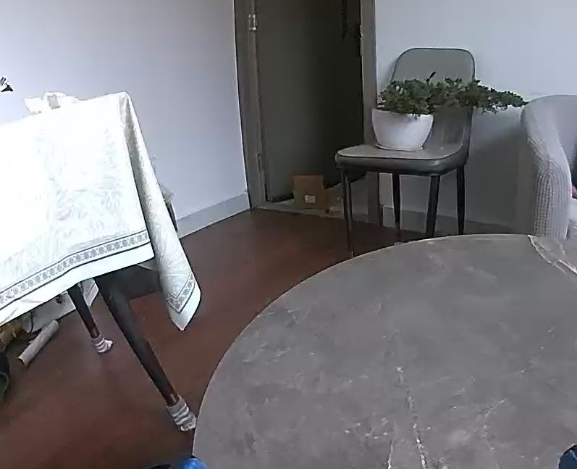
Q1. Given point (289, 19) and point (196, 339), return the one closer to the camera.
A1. point (196, 339)

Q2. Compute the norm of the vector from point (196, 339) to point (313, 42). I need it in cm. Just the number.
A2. 202

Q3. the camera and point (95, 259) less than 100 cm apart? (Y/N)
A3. Y

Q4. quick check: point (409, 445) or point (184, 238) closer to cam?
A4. point (409, 445)

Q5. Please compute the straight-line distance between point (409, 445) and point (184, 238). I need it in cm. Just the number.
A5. 219

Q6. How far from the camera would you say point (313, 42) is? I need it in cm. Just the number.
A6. 260

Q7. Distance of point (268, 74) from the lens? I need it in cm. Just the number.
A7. 250

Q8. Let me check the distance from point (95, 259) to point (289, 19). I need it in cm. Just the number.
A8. 224

